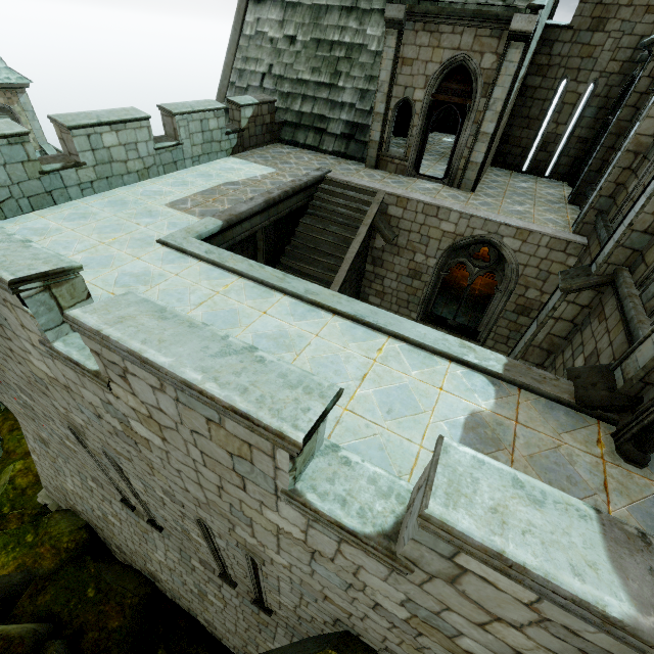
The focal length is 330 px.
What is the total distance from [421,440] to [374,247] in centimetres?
970

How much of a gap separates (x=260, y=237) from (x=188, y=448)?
26.4ft

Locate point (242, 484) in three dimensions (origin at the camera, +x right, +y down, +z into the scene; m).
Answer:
(-0.83, 1.55, 3.21)

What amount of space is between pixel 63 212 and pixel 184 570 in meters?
9.76

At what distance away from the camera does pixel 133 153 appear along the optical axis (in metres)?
9.48

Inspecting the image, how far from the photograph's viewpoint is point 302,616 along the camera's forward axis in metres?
5.73

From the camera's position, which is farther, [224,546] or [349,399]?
[224,546]

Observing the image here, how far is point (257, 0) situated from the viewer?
14898 mm

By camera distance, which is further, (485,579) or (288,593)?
(288,593)

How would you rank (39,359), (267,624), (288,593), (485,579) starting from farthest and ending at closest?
(267,624), (288,593), (39,359), (485,579)

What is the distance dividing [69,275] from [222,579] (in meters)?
7.37

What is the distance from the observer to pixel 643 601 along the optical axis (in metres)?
1.67

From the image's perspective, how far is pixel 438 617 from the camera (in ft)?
8.84

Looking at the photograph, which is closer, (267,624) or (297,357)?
(297,357)

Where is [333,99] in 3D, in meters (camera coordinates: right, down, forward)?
(0.28, -9.74, 14.01)

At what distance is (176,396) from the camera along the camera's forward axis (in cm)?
271

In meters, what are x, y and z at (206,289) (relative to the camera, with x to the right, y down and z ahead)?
(-2.27, -0.71, 6.20)

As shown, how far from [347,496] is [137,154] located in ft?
36.2

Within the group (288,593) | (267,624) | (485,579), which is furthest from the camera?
(267,624)

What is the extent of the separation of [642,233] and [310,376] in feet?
24.8

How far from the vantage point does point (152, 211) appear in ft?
28.0

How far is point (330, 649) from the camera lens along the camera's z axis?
4129 millimetres

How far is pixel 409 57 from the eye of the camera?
10.8m
